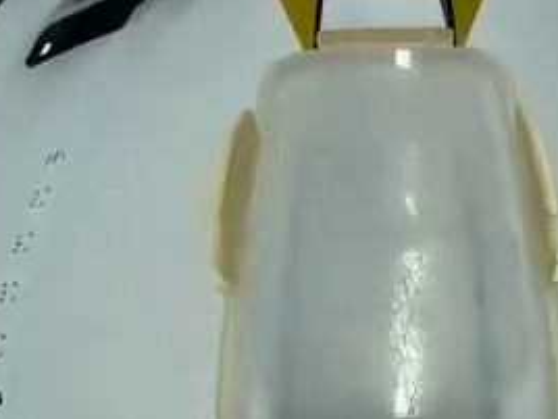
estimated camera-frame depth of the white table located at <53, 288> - 29.2 centimetres
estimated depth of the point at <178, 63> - 39.6 centimetres
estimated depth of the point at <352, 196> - 17.8 centimetres
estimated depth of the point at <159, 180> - 31.5 centimetres
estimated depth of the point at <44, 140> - 39.8 centimetres
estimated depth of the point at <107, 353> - 25.1 centimetres
